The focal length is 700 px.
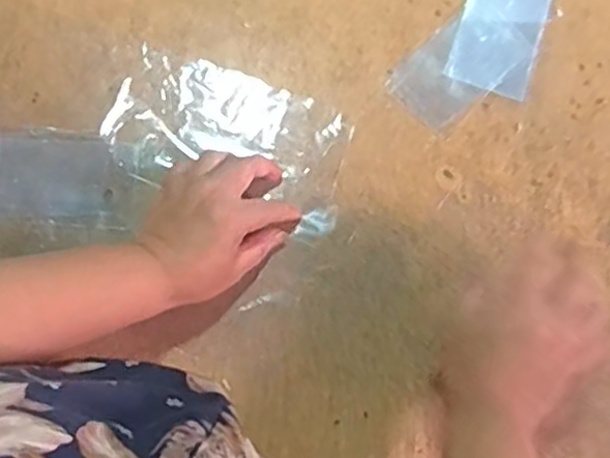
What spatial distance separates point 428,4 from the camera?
59.1 centimetres

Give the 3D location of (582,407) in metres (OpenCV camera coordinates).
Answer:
(0.192, 0.122, 0.535)

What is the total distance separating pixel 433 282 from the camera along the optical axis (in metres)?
0.541

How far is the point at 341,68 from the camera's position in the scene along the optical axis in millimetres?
568

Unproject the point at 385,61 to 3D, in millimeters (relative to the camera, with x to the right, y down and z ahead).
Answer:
(65, -141, 575)

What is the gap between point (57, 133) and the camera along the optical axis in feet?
1.720

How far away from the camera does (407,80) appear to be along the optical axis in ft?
1.884

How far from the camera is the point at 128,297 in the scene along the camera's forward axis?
0.428m

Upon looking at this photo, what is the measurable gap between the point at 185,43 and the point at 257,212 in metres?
0.169

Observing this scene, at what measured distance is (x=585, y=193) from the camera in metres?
0.574

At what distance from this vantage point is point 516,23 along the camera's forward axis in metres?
0.596

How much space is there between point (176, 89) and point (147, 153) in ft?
0.192

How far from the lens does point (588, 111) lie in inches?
23.22

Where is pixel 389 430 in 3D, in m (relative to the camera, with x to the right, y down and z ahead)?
(0.056, 0.136, 0.514)

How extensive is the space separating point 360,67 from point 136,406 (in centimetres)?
34.0

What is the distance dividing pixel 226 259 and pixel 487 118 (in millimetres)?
251
